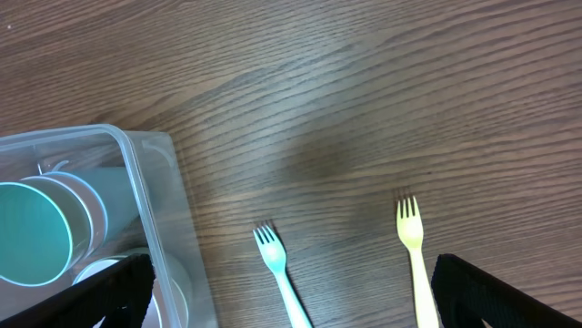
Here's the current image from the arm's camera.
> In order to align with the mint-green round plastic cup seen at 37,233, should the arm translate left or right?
left
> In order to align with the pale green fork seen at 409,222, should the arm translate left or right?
right
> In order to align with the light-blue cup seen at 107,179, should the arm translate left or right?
left
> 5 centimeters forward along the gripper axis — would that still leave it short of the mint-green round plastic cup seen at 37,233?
Yep.
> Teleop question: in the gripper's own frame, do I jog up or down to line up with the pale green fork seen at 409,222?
down
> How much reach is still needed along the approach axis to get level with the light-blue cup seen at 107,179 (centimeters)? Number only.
15.9
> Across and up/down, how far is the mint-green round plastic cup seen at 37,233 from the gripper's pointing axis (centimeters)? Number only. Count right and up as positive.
[-18.2, -6.3]
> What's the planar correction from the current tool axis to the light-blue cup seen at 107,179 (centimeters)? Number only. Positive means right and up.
[-16.2, -5.1]
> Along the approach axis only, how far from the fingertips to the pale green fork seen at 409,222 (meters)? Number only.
0.178
